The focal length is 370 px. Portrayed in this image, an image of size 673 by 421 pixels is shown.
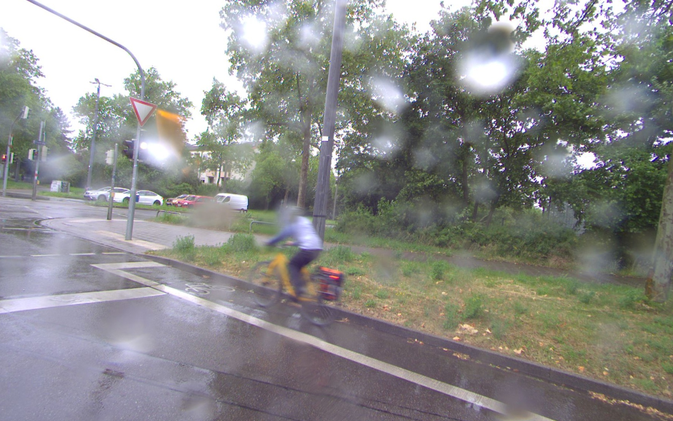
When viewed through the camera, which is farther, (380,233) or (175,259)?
(380,233)

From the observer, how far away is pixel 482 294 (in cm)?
602

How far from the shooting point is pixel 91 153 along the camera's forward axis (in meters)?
36.2

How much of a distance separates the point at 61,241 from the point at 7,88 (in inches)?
1597

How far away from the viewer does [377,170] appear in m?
33.4

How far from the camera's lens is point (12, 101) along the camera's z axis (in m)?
38.0

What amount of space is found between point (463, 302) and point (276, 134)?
15348mm

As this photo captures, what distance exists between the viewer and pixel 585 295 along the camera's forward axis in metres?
6.75

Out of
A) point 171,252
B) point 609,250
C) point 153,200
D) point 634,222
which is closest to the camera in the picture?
point 171,252

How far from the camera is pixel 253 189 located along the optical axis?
77.2 meters

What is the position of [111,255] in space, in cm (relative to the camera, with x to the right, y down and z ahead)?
(-504, 98, 834)

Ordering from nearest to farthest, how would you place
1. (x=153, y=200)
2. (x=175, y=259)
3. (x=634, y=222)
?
(x=175, y=259) → (x=634, y=222) → (x=153, y=200)

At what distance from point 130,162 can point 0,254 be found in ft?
216

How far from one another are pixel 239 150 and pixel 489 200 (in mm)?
38320

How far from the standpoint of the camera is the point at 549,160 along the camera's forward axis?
18103 mm

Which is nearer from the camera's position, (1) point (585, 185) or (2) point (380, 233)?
(1) point (585, 185)

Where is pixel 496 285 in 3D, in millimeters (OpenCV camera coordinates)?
(3293, 1485, 7671)

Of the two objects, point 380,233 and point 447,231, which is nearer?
point 447,231

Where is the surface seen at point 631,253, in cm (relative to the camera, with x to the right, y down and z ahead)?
(1029, 146, 1309)

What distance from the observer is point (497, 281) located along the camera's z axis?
7.89 metres

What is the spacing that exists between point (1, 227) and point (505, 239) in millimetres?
16276

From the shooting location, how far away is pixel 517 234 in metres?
14.1

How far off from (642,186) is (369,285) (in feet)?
35.2
